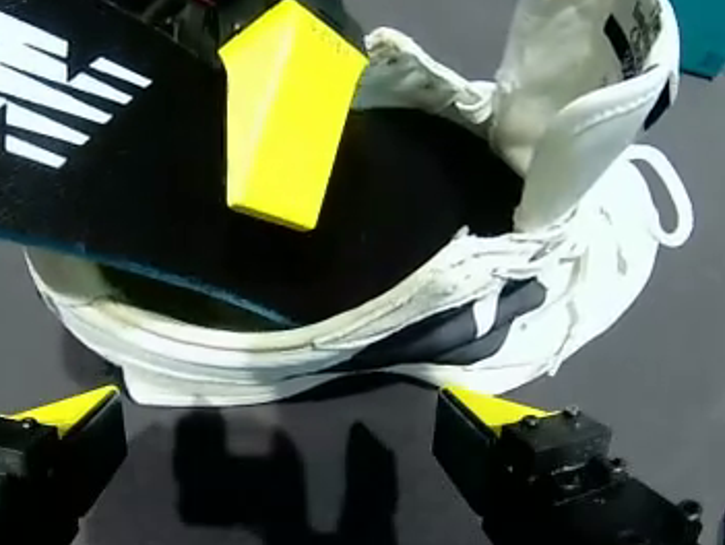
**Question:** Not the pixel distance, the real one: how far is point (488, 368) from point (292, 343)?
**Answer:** 105 millimeters

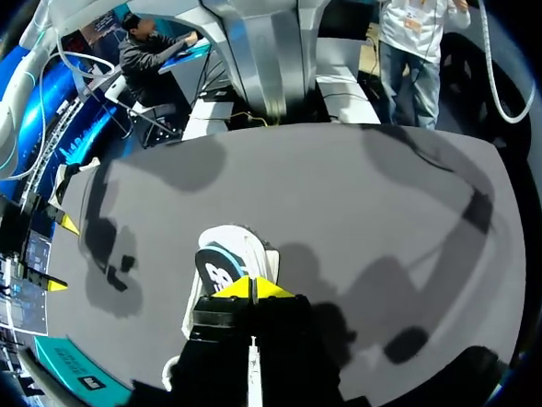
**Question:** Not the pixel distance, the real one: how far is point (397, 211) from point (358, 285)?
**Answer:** 141 millimeters

